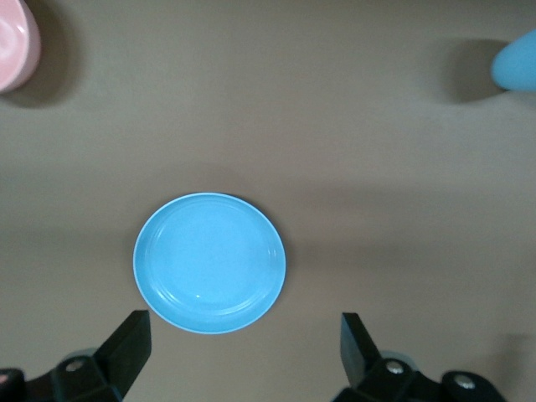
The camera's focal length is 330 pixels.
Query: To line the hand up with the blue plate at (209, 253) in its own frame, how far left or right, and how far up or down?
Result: Left by 2.7 in and down by 1.6 in
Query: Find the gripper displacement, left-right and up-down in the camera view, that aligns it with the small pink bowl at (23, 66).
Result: Left by 9.7 in and up by 7.1 in
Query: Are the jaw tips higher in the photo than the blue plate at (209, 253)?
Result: No
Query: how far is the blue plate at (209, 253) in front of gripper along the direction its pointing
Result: 10.8 in
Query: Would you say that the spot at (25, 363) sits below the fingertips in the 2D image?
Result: Yes
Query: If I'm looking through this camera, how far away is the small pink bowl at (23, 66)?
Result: 13.3 in
